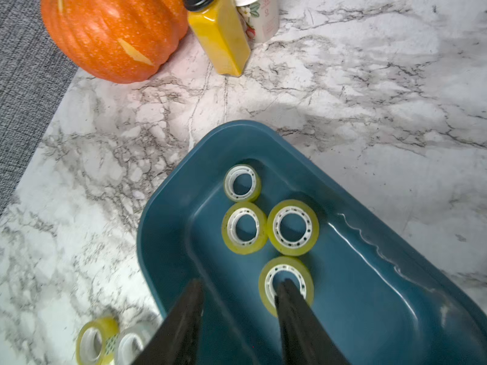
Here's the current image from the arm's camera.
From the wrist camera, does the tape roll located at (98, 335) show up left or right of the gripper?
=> left
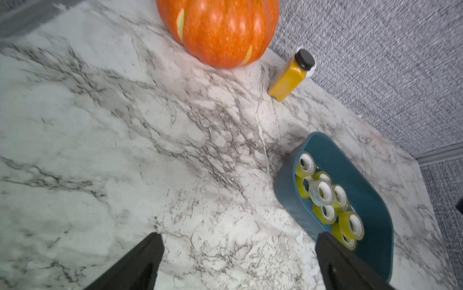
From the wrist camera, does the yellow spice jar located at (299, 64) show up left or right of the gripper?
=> right
